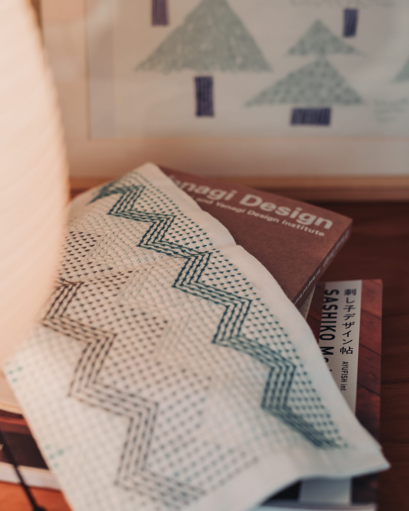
[INFO] pixel 262,299 depth estimate: 55 cm
[INFO] camera range to the brown book cover at 273,229: 64 cm
[INFO] excess range of pixel 383,260 relative to pixel 333,338: 13 cm
[INFO] pixel 296,161 distance to camera: 81 cm
[INFO] Euclidean distance pixel 333,338 to the brown book cover at 273,229: 11 cm
